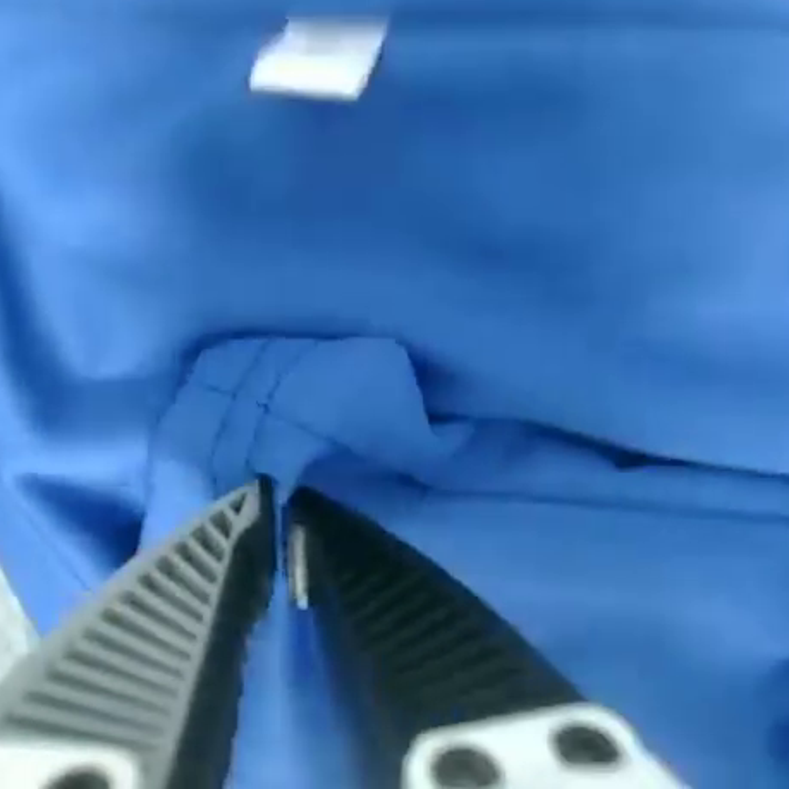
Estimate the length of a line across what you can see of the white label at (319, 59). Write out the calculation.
Actual size ≈ 1.7 cm
Endpoints: (255, 59), (379, 59)
Size in pixels = 379 - 255 = 124 px
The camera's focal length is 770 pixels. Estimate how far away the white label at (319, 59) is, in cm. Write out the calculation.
Distance from the camera = focal length · actual size / size in pixels = 770 · 1.7 / 124 = 10.6 cm
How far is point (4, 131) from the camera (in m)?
0.111
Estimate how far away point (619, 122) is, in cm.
11.1
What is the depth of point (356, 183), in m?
0.116
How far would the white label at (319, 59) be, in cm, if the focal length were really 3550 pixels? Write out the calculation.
Distance from the camera = focal length · actual size / size in pixels = 3550 · 1.7 / 124 = 48.7 cm
